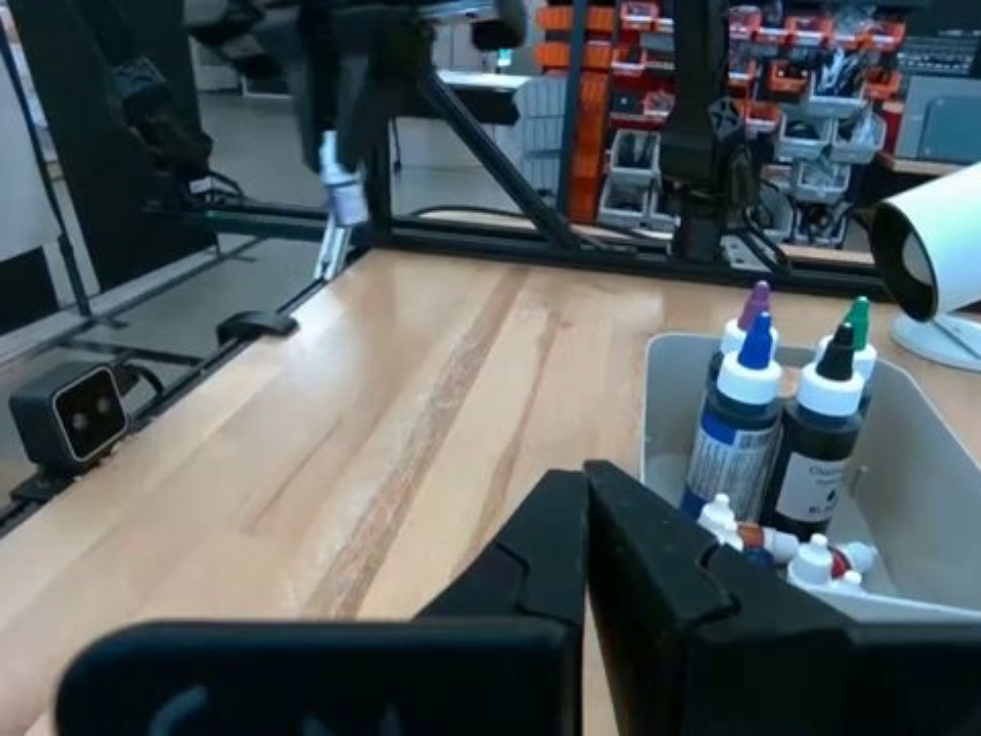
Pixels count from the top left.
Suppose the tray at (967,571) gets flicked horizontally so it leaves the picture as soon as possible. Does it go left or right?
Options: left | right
right

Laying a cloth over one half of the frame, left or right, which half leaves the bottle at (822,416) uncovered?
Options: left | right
left

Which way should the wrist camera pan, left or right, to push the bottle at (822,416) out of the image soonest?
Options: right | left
left

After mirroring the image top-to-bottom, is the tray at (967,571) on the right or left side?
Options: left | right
right

